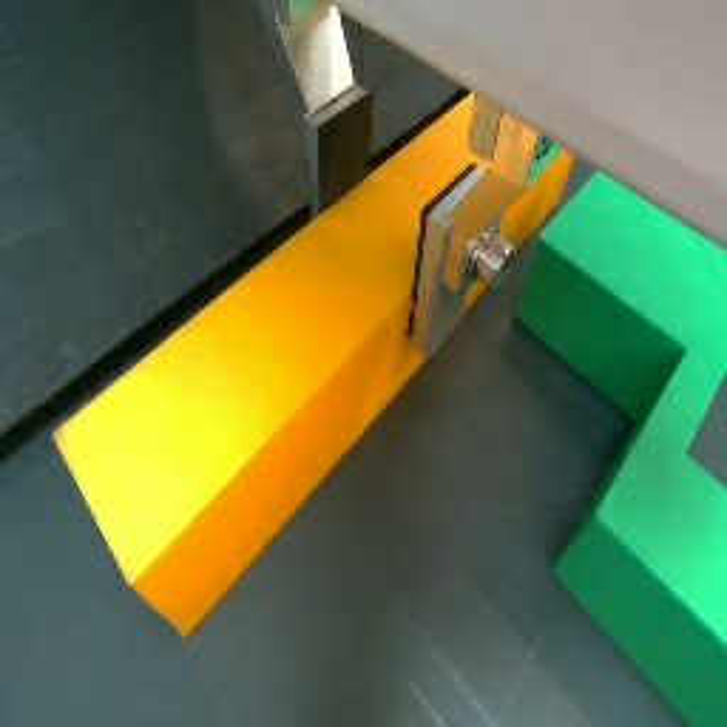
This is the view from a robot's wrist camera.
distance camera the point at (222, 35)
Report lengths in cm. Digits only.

17.0

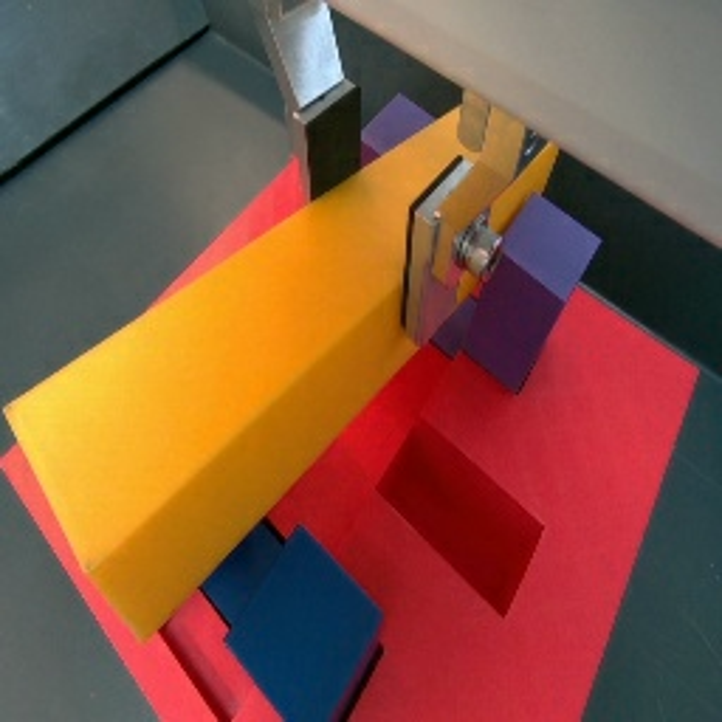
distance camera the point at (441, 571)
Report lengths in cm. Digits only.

17.2

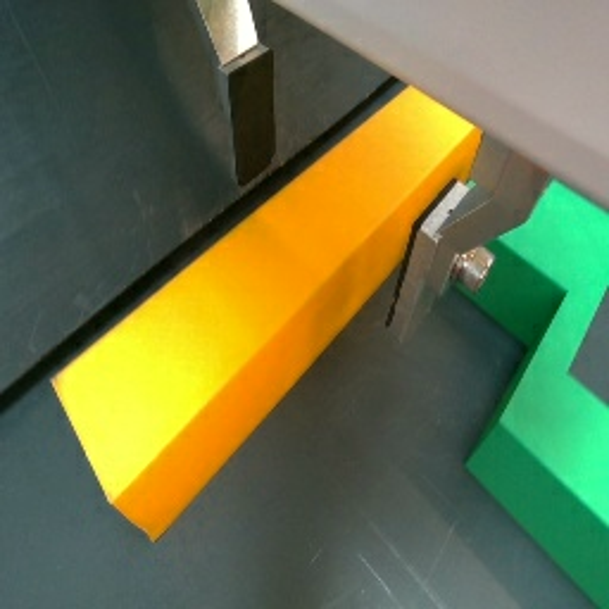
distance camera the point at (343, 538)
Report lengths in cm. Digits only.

12.5

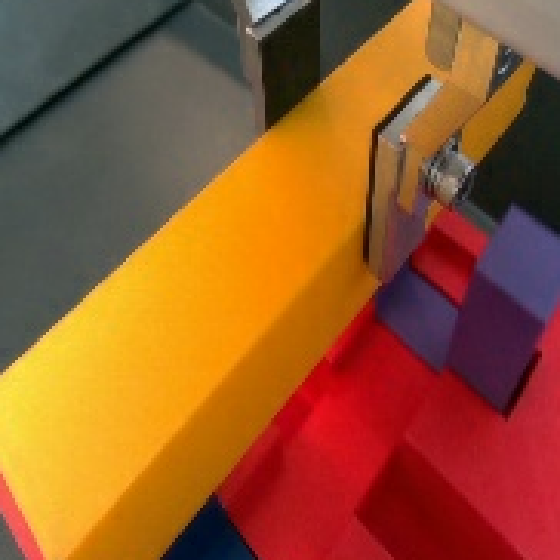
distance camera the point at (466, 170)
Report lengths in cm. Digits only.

9.9

